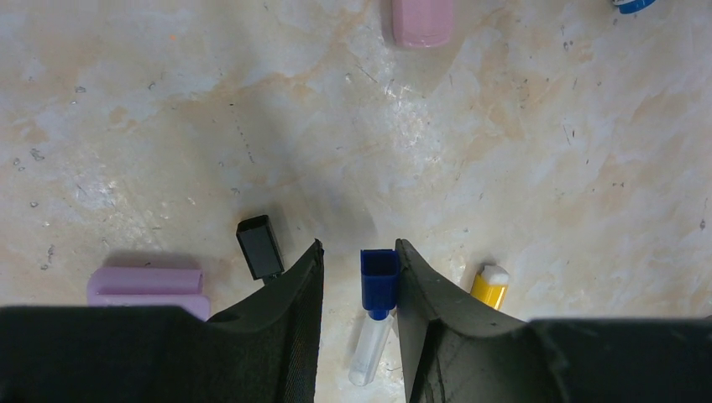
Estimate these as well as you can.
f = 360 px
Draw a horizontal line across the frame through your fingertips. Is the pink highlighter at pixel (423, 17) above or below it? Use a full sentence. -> In the frame, the pink highlighter at pixel (423, 17) is above the fingertips.
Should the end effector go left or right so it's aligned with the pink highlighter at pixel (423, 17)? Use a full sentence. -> The pink highlighter at pixel (423, 17) is positioned to the gripper's right.
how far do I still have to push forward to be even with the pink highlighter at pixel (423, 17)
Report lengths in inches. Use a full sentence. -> The forward offset of the pink highlighter at pixel (423, 17) from the gripper's fingertips along the tool axis is 1.9in.
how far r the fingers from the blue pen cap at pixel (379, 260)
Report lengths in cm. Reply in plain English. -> Straight-line range from the fingertips to the blue pen cap at pixel (379, 260): 1.6cm.
